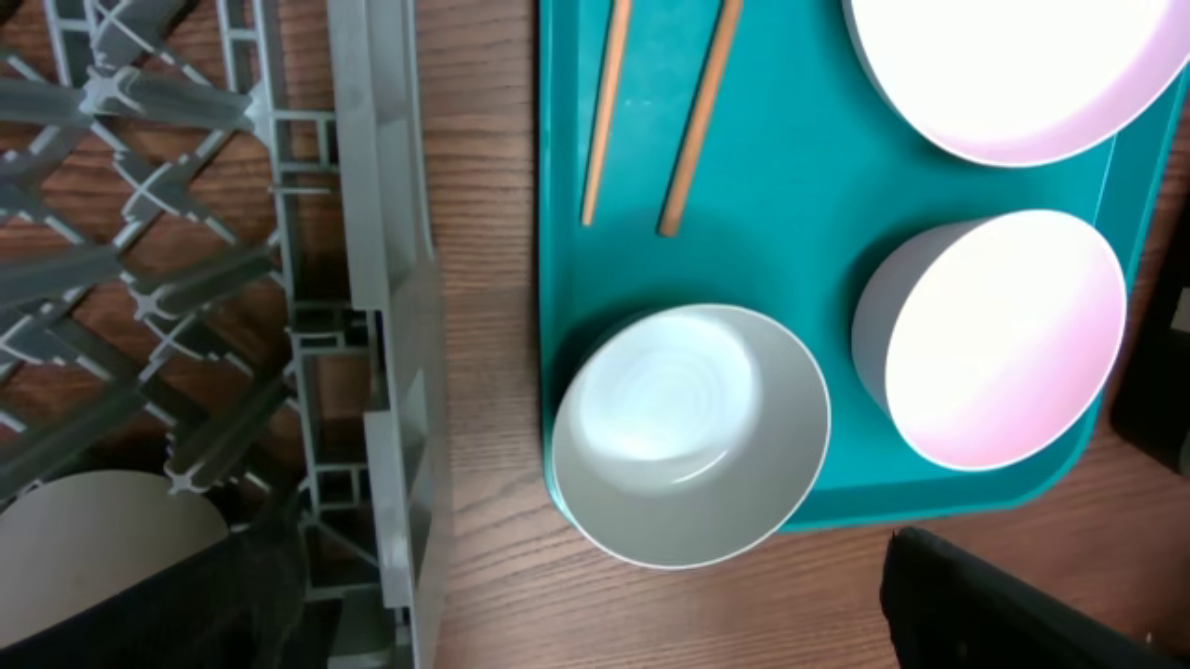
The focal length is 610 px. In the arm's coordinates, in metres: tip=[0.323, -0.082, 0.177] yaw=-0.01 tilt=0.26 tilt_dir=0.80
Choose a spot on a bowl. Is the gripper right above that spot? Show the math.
Bowl: pixel (692, 428)
Spot straight below the gripper: (518, 304)
Error right in the image ~ 0.082 m
Error up in the image ~ -0.062 m
Image right, in the arm's axes = (cos(yaw), sin(yaw)) = (cos(-0.01), sin(-0.01)) = (1.000, -0.010)
Image up, in the arm's axes = (-sin(yaw), cos(yaw)) = (0.010, 1.000)
Move = error right * image right + error up * image up = 0.082 * (1.000, -0.010) + (-0.062) * (0.010, 1.000) = (0.081, -0.063) m
Target = tip + move = (0.323, -0.082) + (0.081, -0.063) = (0.404, -0.145) m
Distance to move = sqrt(0.081**2 + (-0.063)**2) = 0.103 m
Lined up (within 0.02 m)? 0.103 >= 0.02, so no
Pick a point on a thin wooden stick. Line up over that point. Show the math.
Thin wooden stick: pixel (692, 160)
Spot straight below the gripper: (518, 304)
Error right in the image ~ 0.074 m
Error up in the image ~ 0.063 m
Image right, in the arm's axes = (cos(yaw), sin(yaw)) = (cos(-0.01), sin(-0.01)) = (1.000, -0.010)
Image up, in the arm's axes = (-sin(yaw), cos(yaw)) = (0.010, 1.000)
Move = error right * image right + error up * image up = 0.074 * (1.000, -0.010) + 0.063 * (0.010, 1.000) = (0.075, 0.062) m
Target = tip + move = (0.323, -0.082) + (0.075, 0.062) = (0.398, -0.020) m
Distance to move = sqrt(0.075**2 + 0.062**2) = 0.097 m
Lined up before moving (within 0.02 m)? 0.097 >= 0.02, so no
